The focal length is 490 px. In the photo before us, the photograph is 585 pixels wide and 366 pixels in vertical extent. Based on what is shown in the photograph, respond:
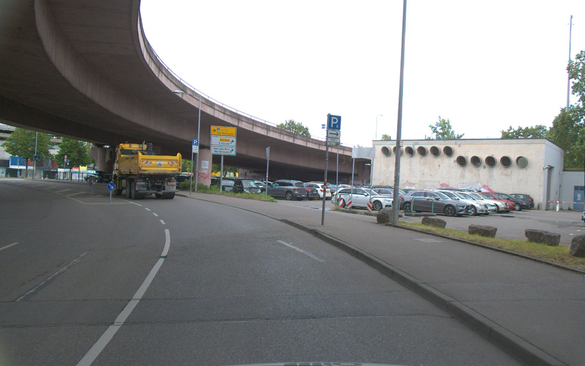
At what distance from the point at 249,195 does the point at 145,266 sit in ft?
78.4

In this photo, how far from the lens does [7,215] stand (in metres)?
19.0

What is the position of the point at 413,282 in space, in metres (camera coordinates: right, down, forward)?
(1.66, 1.40, 7.06)

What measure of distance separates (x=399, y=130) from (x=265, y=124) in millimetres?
43323

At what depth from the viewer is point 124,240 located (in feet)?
40.4

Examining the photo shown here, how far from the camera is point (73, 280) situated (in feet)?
24.8

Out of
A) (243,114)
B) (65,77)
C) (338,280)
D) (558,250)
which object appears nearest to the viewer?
(338,280)

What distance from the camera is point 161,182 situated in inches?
1154

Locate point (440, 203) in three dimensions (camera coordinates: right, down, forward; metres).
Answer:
(8.68, 1.39, 29.89)

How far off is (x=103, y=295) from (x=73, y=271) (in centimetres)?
206

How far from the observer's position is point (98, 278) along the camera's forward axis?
769cm

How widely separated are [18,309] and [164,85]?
33352 mm

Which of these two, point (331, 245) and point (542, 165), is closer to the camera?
point (331, 245)

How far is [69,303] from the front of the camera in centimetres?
610

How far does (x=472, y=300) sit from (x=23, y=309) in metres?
5.32

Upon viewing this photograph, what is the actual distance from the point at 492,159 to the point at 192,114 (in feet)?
126

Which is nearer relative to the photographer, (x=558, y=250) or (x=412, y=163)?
(x=558, y=250)

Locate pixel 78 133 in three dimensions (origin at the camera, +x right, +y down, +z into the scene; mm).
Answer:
(-25936, -5248, 58365)

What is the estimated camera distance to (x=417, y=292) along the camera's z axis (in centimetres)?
675

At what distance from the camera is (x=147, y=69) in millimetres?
33143

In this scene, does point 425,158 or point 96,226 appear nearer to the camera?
point 96,226

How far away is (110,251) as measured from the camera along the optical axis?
10.7m

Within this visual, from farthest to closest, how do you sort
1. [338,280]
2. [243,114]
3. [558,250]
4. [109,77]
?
1. [243,114]
2. [109,77]
3. [558,250]
4. [338,280]
